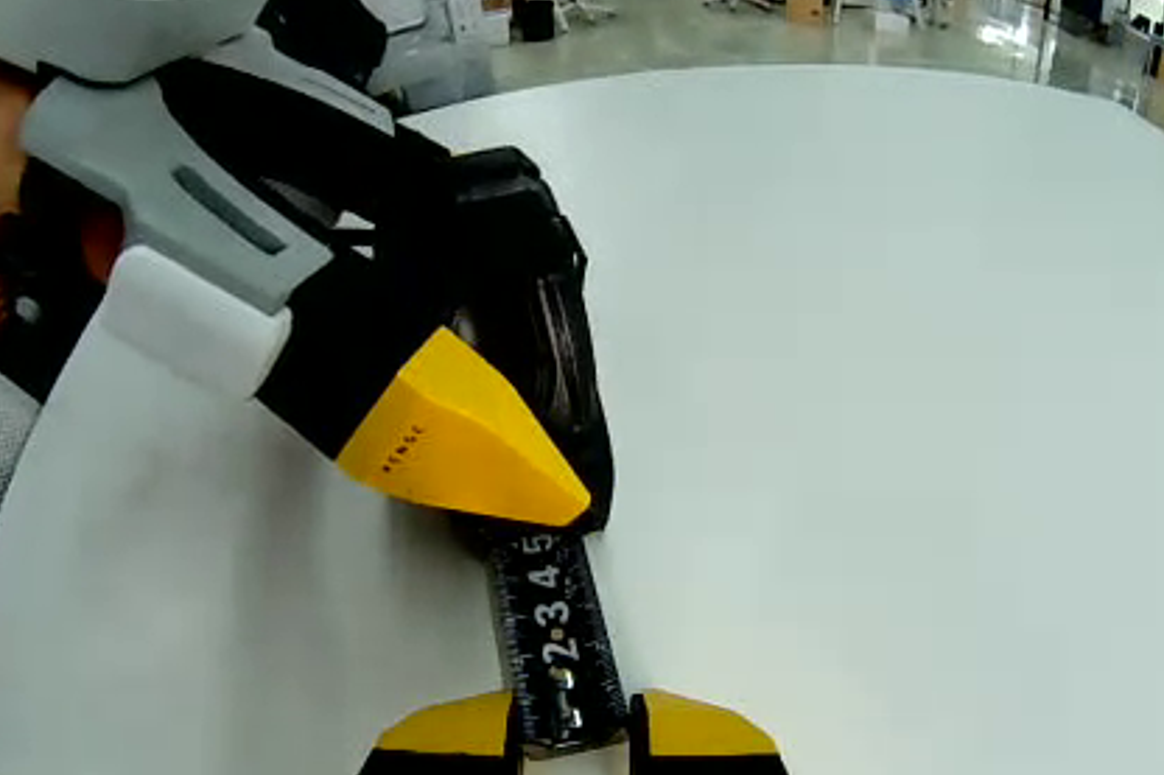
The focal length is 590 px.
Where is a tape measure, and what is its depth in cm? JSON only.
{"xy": [563, 681], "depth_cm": 10.6}
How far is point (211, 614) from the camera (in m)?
0.151
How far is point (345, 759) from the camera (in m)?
0.121
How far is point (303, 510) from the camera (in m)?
0.177
